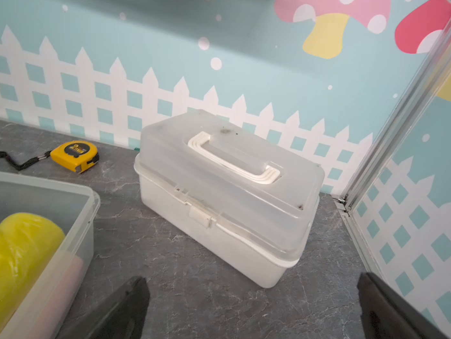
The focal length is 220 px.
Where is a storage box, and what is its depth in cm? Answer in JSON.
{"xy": [237, 190], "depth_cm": 26.5}
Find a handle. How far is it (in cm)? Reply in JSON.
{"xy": [265, 178], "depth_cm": 28.4}
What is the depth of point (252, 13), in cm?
38.7
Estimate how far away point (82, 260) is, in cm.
23.6
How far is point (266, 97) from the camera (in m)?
0.463
